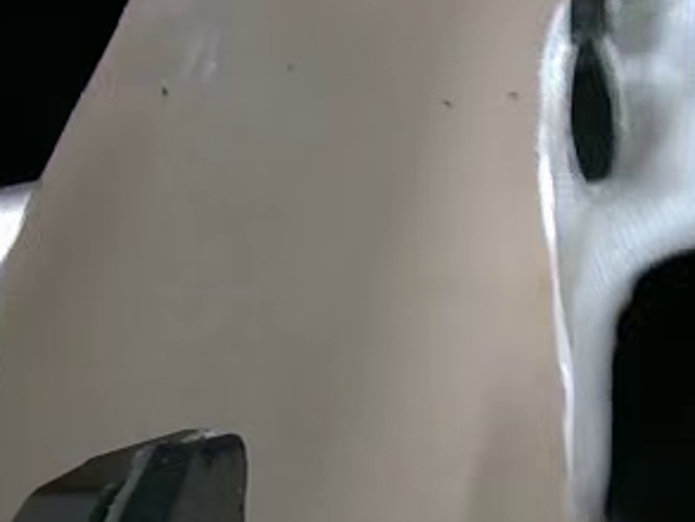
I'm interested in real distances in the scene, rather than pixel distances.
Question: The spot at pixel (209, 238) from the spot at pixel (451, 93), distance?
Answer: The Euclidean distance from the spot at pixel (209, 238) to the spot at pixel (451, 93) measures 6.2 cm.

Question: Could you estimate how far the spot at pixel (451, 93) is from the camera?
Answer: In this image, the depth of the spot at pixel (451, 93) is roughly 20.8 cm.

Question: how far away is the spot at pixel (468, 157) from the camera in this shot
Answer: From where the picture was taken, the spot at pixel (468, 157) is about 19.2 cm away.

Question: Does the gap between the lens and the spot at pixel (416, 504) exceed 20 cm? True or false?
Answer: False

